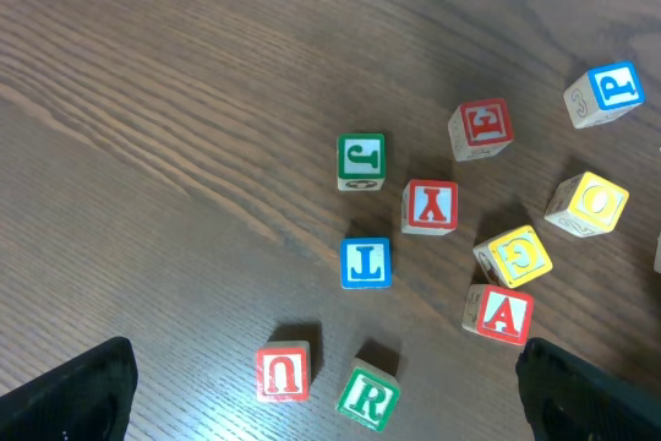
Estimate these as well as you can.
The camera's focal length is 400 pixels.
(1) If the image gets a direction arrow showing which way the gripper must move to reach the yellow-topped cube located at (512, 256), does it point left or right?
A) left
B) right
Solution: B
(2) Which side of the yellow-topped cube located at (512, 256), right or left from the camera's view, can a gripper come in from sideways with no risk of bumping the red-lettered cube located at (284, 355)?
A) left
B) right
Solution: B
